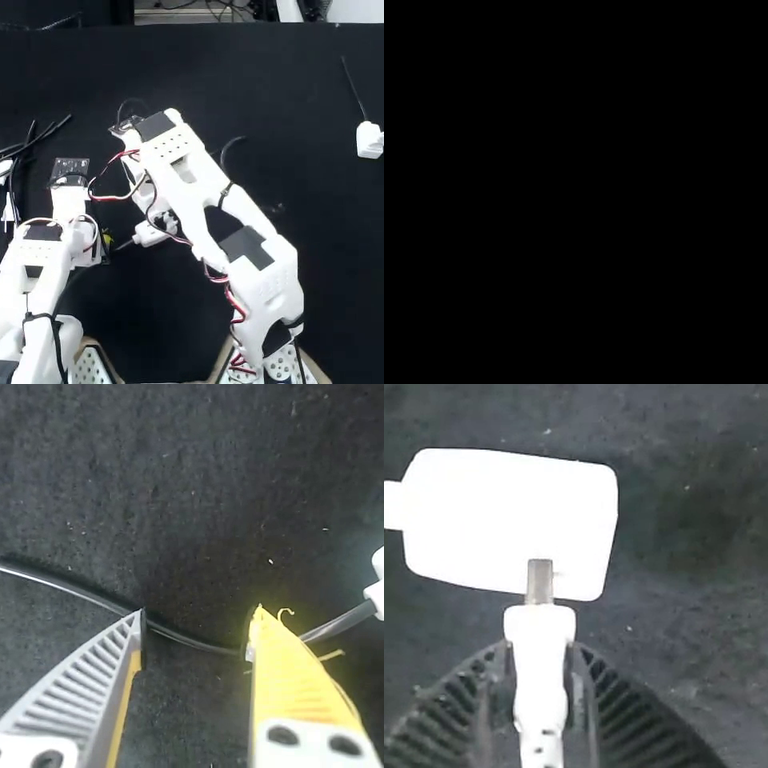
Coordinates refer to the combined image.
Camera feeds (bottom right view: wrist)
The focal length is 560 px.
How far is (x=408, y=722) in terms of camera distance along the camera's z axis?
0.100 meters

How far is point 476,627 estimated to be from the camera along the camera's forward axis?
6.79 inches

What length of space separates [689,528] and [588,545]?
29 millimetres

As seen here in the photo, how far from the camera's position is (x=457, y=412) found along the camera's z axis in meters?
0.128

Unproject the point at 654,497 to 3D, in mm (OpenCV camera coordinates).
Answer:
(19, -19, 139)

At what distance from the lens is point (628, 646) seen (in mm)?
174

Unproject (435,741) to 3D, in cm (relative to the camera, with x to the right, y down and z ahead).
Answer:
(-2.4, 2.9, 9.6)

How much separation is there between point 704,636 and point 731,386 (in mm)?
76

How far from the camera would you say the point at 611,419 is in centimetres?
12.7

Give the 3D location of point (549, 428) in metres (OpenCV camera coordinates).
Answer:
(-0.006, -0.034, 0.129)

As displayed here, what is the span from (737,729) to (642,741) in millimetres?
112

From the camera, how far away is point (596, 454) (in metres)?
0.133

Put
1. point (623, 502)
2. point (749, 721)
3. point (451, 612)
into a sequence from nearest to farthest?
point (623, 502) < point (451, 612) < point (749, 721)

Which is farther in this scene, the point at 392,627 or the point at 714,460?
the point at 392,627

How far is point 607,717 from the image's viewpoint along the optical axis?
0.104 meters

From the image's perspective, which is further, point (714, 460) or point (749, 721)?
point (749, 721)

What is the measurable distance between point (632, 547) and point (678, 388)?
0.044 meters

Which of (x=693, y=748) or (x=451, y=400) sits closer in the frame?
(x=693, y=748)

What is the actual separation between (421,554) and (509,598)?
32 mm

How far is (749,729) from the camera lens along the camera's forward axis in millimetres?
197

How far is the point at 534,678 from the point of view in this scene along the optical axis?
119 mm

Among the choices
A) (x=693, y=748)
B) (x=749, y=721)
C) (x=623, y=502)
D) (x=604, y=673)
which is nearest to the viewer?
(x=693, y=748)

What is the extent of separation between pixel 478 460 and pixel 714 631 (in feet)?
0.279
